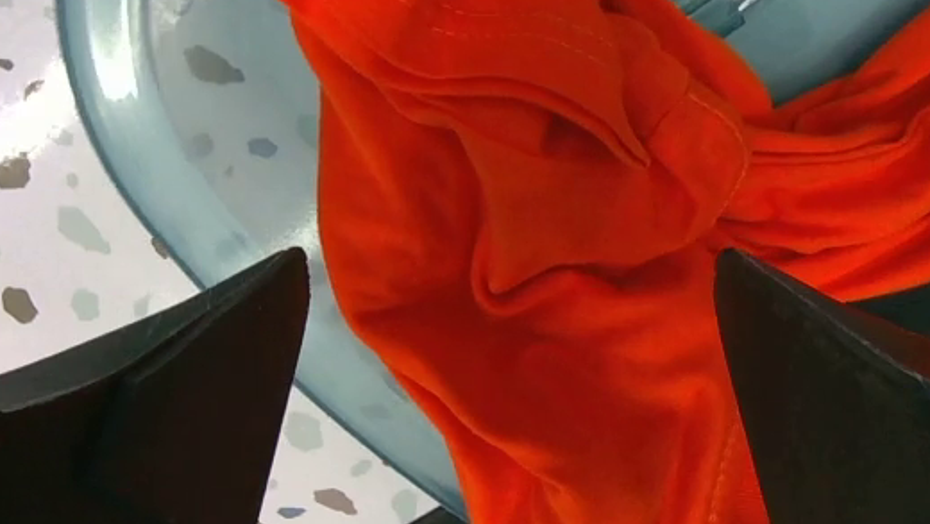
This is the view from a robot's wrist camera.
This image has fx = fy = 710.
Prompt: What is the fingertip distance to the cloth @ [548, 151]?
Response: Approximately 0.037 m

